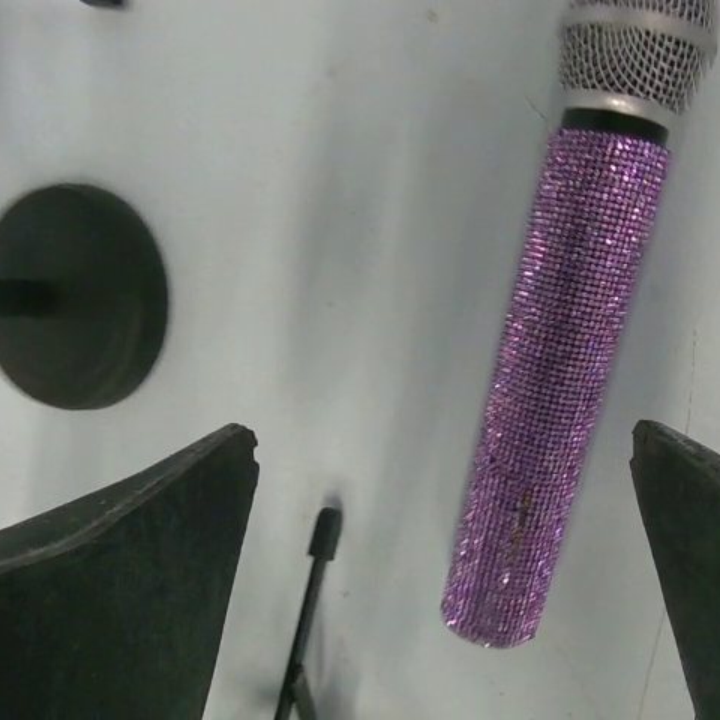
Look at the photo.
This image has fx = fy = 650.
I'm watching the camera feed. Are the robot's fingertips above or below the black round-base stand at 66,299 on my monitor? below
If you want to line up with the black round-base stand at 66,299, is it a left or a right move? left
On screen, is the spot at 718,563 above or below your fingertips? below
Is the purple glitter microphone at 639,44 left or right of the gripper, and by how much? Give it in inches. right 2.3 in
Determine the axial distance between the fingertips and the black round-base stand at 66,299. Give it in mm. 131 mm
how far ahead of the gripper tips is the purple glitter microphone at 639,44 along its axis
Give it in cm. 11.3 cm
